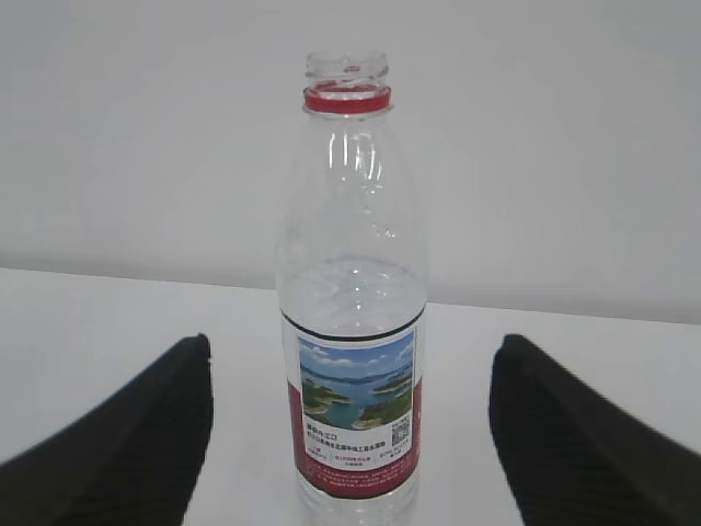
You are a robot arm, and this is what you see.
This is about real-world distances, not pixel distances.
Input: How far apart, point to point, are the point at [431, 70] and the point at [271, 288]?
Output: 23.9 centimetres
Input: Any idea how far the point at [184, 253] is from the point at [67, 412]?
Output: 18.2 centimetres
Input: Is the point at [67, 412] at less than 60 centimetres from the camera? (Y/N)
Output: Y
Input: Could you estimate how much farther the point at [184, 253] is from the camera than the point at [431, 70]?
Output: 11.1 centimetres
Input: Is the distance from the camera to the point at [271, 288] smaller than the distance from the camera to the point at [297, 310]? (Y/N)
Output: N
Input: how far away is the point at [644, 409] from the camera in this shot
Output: 33.6 centimetres
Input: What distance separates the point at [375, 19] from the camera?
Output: 37.6 centimetres
